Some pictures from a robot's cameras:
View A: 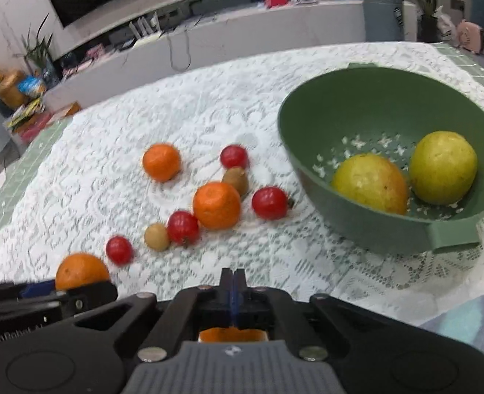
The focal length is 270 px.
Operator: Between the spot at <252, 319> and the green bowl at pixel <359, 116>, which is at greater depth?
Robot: green bowl at pixel <359, 116>
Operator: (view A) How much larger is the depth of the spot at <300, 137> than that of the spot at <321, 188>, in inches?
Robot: 3.4
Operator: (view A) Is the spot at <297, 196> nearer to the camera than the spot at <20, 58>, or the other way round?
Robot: spot at <297, 196>
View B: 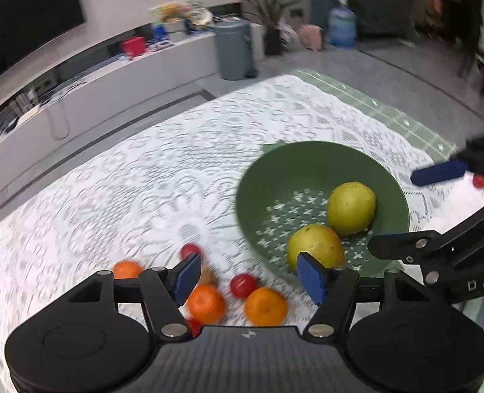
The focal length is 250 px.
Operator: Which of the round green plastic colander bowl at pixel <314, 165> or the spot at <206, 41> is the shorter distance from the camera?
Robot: round green plastic colander bowl at pixel <314, 165>
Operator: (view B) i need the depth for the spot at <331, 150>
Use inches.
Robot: 12.4
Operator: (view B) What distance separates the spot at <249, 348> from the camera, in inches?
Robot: 2.1
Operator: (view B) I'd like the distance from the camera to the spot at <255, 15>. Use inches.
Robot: 65.4
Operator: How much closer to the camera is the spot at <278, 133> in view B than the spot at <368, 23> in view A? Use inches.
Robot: 31.4
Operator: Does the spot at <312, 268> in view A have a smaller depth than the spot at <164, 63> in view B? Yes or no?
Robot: yes
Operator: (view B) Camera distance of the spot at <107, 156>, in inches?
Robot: 19.3
